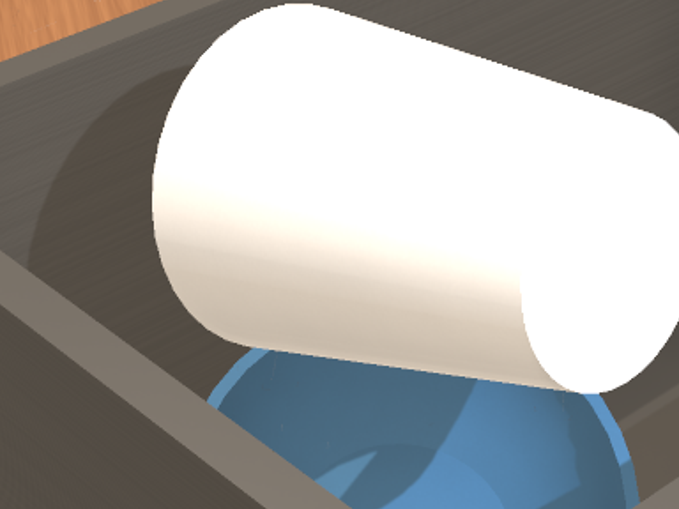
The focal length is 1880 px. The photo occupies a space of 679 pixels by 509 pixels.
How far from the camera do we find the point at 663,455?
55.4cm

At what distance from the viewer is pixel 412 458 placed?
0.438 meters

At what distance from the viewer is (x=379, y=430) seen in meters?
0.440

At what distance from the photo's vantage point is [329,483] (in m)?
0.435

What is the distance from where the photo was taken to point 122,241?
1.453 ft

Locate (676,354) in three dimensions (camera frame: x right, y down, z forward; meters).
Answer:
(0.106, 0.032, 0.595)

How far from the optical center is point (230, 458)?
29.5cm

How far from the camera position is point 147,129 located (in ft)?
1.423

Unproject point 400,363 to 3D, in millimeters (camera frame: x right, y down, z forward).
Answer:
(12, 21, 365)

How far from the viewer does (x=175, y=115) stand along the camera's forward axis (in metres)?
0.377

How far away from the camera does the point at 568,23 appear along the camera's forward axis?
1.719ft
